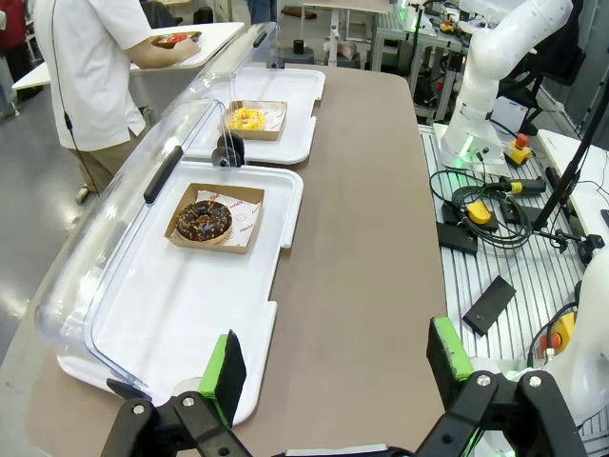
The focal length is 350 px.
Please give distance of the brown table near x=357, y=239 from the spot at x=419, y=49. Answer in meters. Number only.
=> 1.98
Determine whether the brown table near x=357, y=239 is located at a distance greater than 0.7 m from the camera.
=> no
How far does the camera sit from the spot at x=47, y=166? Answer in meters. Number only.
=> 2.10
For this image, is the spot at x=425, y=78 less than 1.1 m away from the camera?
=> no
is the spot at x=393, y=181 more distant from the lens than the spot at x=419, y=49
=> no
